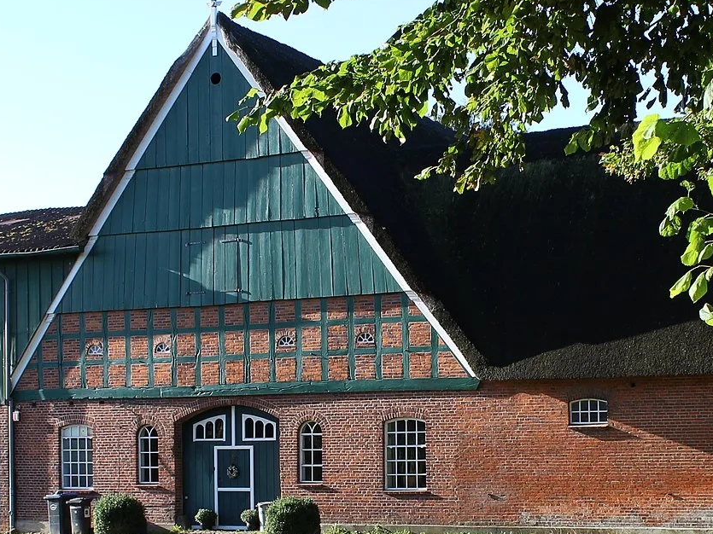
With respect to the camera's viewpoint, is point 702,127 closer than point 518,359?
Yes

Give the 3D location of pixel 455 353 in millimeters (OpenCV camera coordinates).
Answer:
(1915, 1673, 25535)

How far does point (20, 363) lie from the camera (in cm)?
3011

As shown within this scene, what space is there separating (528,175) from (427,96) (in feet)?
70.8

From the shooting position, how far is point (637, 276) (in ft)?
83.1

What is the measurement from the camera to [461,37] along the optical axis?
6518 millimetres

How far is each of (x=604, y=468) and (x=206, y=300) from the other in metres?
9.22

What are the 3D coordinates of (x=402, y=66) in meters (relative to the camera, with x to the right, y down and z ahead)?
(0.23, -0.97, 6.54)

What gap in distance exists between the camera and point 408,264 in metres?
26.0

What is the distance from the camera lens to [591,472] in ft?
80.3

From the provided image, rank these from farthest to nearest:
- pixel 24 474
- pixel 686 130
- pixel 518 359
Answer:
pixel 24 474
pixel 518 359
pixel 686 130

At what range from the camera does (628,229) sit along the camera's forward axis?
86.3 feet

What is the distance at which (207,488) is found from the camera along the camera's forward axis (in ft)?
92.0

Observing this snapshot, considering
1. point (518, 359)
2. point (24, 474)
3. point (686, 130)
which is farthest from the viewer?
point (24, 474)

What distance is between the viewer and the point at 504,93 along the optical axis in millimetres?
6857

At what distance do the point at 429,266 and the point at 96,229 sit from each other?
7.67 meters

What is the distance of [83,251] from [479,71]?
23.8m

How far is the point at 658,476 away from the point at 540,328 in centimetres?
364

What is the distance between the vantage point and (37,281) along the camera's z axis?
1215 inches

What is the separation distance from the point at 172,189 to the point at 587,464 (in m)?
10.6

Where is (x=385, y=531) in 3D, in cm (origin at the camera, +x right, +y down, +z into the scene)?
(57, 520, 2579)

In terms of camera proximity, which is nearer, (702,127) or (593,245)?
(702,127)

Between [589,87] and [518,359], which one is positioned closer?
[589,87]
